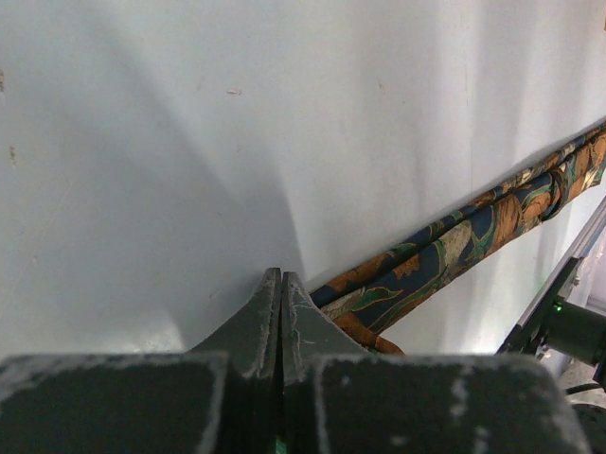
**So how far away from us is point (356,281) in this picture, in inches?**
7.3 inches.

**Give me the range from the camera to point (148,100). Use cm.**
10.0 centimetres.

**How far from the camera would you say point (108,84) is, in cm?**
9.2 centimetres.

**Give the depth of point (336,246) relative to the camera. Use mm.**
175 millimetres.

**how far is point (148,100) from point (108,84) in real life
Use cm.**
1.0 centimetres.

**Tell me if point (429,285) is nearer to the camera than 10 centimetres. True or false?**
False.

